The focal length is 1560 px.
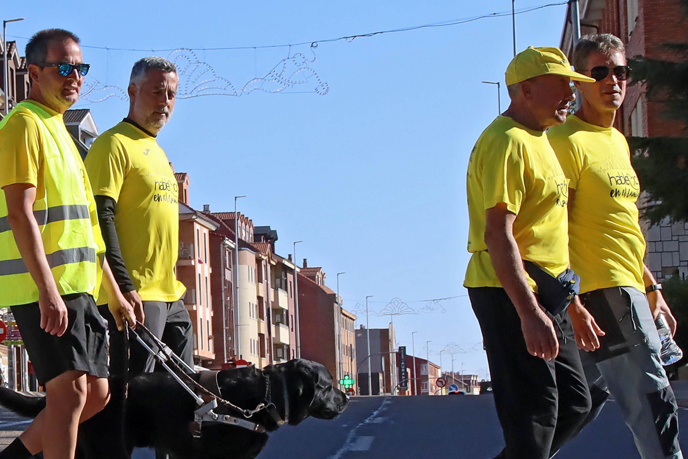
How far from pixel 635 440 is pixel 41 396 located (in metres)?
2.46

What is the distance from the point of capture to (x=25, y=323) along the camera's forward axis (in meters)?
5.91

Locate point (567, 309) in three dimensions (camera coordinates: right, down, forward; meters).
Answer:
(0.81, 0.29, 5.74)

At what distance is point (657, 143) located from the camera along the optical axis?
30223 millimetres

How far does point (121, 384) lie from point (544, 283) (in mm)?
1817

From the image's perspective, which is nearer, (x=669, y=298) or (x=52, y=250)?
(x=52, y=250)

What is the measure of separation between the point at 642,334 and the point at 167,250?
6.97 ft

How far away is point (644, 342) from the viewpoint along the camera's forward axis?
5.92m

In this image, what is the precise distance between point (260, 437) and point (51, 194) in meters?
1.24

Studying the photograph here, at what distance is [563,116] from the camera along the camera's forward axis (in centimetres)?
590

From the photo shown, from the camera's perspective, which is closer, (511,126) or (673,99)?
(511,126)

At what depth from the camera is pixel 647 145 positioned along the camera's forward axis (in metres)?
30.7

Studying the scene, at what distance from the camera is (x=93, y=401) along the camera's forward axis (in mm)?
6123

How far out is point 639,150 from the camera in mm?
31251

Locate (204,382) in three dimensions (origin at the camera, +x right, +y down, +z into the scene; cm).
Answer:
(-55, 61, 619)

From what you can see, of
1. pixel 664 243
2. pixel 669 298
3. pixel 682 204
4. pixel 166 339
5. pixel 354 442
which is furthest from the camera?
pixel 664 243

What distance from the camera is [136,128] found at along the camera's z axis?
6.83m

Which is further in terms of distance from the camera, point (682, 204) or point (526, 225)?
point (682, 204)

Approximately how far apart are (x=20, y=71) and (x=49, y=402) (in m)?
68.4

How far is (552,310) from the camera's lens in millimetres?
5694

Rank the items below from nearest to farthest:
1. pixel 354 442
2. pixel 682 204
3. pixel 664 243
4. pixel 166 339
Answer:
pixel 166 339, pixel 354 442, pixel 682 204, pixel 664 243

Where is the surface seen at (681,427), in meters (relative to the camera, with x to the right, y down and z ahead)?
(3.20, 1.88, 15.00)

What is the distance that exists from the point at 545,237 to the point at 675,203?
2421 centimetres
